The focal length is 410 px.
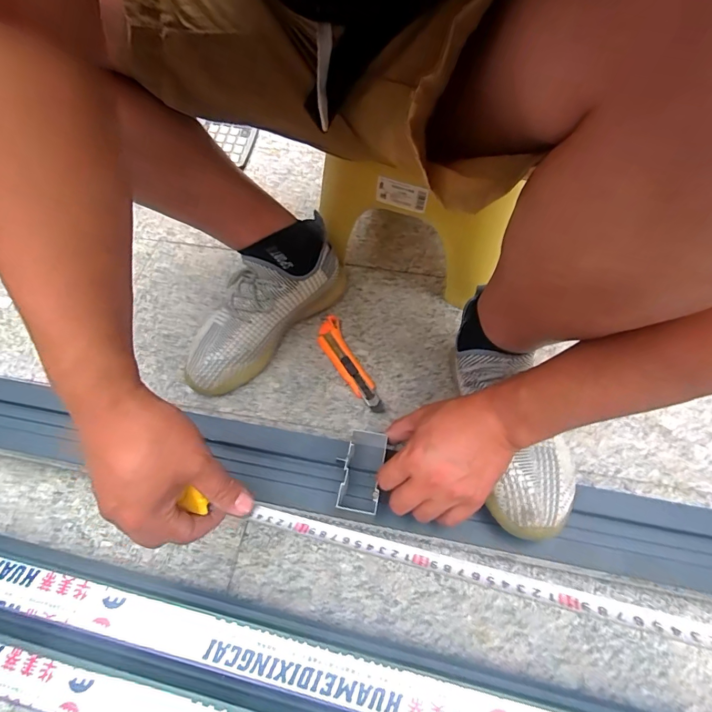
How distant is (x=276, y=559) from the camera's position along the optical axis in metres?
0.477

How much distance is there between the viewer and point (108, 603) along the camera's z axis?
38.1 cm

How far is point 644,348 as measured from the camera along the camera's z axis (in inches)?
11.37

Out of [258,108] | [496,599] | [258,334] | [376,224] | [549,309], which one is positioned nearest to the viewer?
[549,309]

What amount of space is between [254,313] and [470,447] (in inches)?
12.97

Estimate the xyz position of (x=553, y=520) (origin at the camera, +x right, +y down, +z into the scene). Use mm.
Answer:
(193, 160, 399)

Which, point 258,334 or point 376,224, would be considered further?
point 376,224

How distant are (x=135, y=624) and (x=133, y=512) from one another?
0.476ft

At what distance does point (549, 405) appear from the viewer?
1.146ft

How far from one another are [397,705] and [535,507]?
209 mm

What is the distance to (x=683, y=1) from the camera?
0.126m

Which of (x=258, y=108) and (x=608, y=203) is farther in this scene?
(x=258, y=108)

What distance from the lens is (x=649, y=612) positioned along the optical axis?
0.863 feet

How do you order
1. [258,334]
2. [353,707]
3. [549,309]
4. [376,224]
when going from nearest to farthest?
[549,309]
[353,707]
[258,334]
[376,224]

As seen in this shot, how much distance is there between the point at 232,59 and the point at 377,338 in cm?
38.2

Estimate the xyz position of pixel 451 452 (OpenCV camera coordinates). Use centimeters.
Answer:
(9.0, 9.0, 38.2)

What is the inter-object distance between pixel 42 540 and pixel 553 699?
0.574m

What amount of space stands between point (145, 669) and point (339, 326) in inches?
17.58

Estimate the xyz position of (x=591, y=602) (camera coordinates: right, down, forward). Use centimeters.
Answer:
(15.7, 16.4, 27.3)

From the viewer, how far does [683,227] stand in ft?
0.546

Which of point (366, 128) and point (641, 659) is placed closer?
point (366, 128)

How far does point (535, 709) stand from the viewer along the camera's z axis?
13.38 inches

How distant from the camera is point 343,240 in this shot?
0.627m
